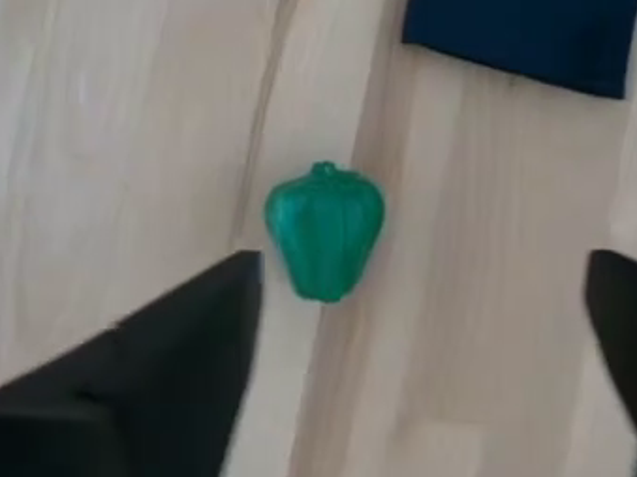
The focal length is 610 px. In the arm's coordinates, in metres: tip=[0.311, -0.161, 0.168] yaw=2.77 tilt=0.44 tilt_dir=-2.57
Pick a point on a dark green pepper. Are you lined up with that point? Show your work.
Dark green pepper: pixel (326, 207)
Going straight down, the gripper lands at: (302, 223)
Gap right in the picture ≈ 0.010 m
Gap up in the picture ≈ 0.006 m
Picture right, in the arm's axes = (cos(yaw), sin(yaw)) = (cos(2.77), sin(2.77)) = (-0.932, 0.363)
Picture up, in the arm's axes = (-sin(yaw), cos(yaw)) = (-0.363, -0.932)
Move = gap right × picture right + gap up × picture up = 0.010 × (-0.932, 0.363) + 0.006 × (-0.363, -0.932) = (-0.011, -0.002) m
Goal = tip + move = (0.311, -0.161) + (-0.011, -0.002) = (0.300, -0.163) m
Length of the move = √((-0.011)² + (-0.002)²) = 0.011 m
Lined up (within 0.02 m)? 0.011 < 0.02, so yes
